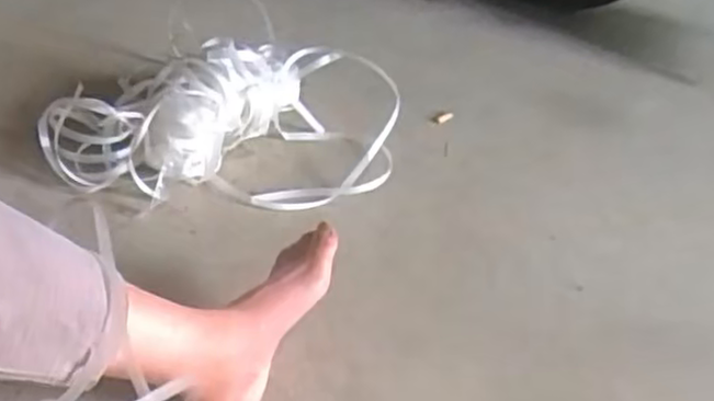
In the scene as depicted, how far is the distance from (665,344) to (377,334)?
0.306 m

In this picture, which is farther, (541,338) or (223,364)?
(541,338)

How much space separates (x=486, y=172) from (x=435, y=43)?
436 millimetres

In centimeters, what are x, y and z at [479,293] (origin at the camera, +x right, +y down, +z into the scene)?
(12.8, 10.3, 88.6)

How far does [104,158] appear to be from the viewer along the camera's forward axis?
873 mm

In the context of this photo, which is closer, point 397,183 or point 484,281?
point 484,281

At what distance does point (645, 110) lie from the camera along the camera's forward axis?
1308 mm

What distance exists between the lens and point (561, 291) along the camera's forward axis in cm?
92.4

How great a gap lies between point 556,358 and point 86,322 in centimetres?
49.8

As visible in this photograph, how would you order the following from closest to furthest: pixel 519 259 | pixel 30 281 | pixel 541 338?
pixel 30 281
pixel 541 338
pixel 519 259

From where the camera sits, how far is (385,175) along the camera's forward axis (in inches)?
40.09

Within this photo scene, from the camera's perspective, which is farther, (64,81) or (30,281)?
(64,81)

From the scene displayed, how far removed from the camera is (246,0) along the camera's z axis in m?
1.354

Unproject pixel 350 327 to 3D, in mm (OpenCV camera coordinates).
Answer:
(-10, 134, 822)

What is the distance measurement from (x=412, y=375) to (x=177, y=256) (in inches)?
11.25

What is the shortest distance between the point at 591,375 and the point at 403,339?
18.5 centimetres

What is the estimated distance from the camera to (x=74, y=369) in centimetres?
53.0

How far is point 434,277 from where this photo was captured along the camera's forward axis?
90.0cm

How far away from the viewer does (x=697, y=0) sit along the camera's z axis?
5.830 ft

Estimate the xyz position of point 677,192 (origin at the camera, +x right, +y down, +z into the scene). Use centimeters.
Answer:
(40.4, -0.8, 111.7)

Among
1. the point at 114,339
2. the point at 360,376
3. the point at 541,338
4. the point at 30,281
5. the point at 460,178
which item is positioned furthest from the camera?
the point at 460,178

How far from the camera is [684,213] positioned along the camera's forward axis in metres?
1.079

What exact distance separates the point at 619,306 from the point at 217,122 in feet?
1.617
